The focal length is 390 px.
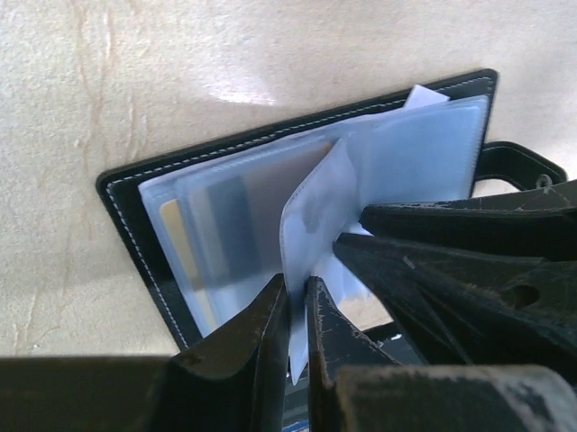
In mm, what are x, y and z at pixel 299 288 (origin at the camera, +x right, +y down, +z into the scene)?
(5, 27, 147)

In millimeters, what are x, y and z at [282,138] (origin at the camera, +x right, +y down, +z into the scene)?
(-2, -28, 138)

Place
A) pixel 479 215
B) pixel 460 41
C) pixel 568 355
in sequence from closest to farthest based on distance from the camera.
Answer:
pixel 568 355 → pixel 479 215 → pixel 460 41

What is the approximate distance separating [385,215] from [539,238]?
0.058 m

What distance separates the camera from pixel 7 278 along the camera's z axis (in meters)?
0.131

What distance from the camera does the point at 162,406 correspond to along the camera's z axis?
33mm

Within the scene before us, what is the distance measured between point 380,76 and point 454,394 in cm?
13.2

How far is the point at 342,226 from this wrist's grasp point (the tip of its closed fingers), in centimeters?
3.1

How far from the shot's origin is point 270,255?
6.41 inches

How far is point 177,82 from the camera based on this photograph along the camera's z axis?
117 millimetres

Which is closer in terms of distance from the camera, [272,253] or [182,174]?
[182,174]

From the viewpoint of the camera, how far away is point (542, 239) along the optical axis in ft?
0.375

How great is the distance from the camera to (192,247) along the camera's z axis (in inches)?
5.80

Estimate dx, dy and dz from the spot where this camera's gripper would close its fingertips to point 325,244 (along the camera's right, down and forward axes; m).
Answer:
(0.011, -0.014, 0.009)

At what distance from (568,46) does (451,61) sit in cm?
7.1

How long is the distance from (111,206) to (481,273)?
11.5 centimetres

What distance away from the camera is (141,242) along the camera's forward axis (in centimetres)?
13.9

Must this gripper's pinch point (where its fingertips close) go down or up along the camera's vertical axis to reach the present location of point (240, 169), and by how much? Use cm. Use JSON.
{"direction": "up", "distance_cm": 4.2}

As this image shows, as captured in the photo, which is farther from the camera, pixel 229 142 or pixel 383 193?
pixel 383 193

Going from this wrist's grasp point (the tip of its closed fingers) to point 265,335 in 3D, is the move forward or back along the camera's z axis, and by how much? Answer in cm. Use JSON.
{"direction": "back", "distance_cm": 6.1}

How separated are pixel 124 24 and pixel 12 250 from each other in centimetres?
7.8

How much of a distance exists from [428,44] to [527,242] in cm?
8.1

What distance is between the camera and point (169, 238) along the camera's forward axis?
142mm

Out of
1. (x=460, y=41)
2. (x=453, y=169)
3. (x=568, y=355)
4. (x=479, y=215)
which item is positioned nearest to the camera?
(x=568, y=355)

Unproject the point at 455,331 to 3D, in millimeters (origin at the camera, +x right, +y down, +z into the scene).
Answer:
(55, 38, 123)

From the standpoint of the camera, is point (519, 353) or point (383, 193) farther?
point (383, 193)

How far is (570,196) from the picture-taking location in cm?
11.1
